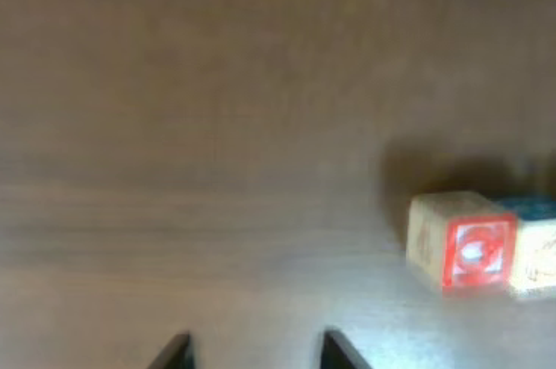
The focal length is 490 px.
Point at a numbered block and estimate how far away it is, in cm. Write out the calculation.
Position in the image: (461, 245)
Edges: (408, 241), (514, 241)
Size in the image = 514 - 408 = 106 px
True size ≈ 4.3 cm
Depth = focal length · true size / size in the image = 490 · 4.3 / 106 = 19.9 cm
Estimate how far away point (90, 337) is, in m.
0.214
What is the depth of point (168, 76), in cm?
19.1
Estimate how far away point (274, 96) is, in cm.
20.0
